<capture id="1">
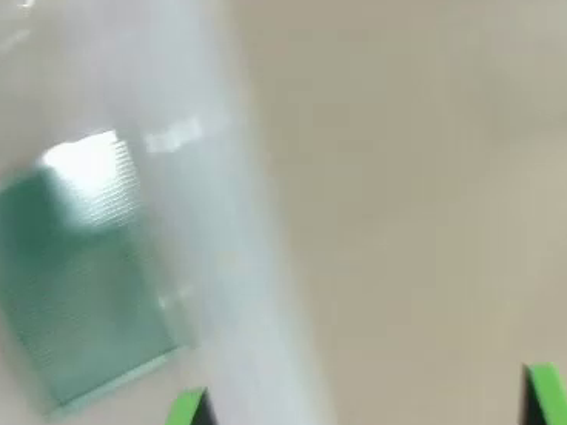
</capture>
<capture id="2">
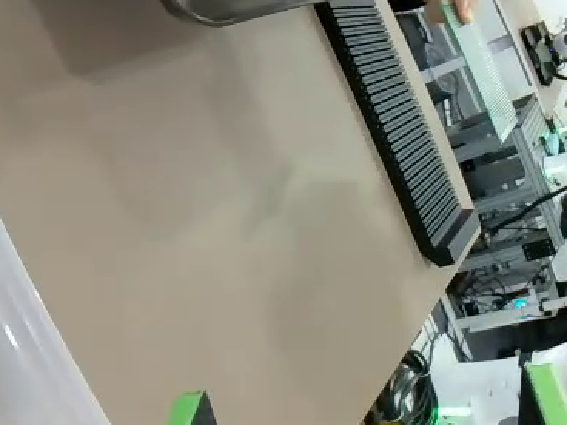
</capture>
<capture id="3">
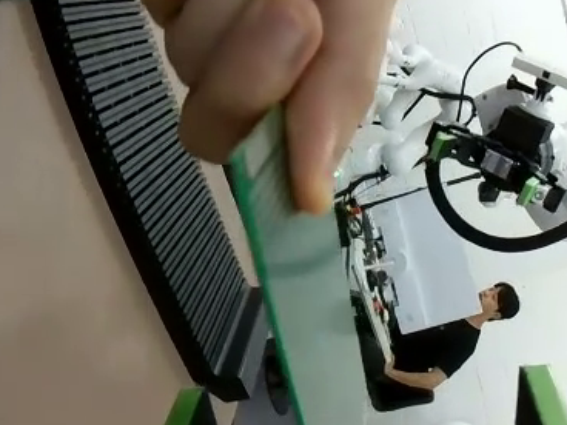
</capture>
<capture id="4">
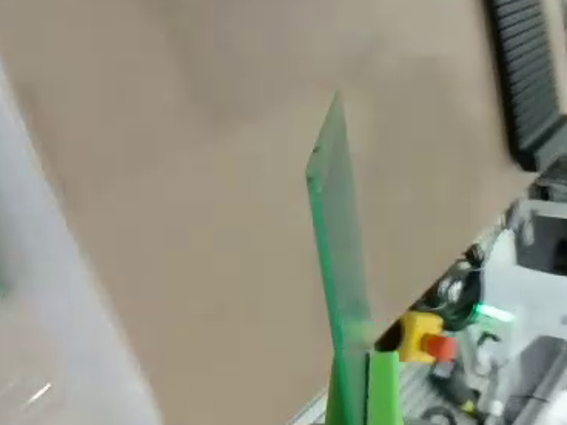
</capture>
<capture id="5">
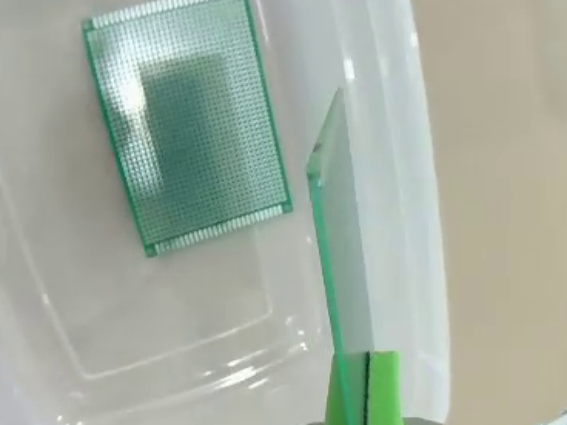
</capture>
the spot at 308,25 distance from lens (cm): 25.0
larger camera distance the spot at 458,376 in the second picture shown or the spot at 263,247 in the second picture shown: spot at 458,376 in the second picture shown
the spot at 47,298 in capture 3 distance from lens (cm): 35.4
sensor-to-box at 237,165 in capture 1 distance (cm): 28.8
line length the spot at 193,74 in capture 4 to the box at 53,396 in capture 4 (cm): 25.4
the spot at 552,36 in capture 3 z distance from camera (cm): 389.0
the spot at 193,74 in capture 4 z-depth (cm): 40.6
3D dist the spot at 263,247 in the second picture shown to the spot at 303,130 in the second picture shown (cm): 18.5
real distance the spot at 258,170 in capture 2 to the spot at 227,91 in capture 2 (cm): 9.3
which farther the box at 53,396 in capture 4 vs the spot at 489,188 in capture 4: spot at 489,188 in capture 4
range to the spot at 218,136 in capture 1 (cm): 28.1
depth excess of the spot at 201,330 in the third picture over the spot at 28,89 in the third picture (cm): 14.0
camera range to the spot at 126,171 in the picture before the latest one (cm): 38.0
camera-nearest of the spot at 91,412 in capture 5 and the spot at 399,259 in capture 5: spot at 399,259 in capture 5
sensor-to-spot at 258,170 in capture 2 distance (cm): 60.5
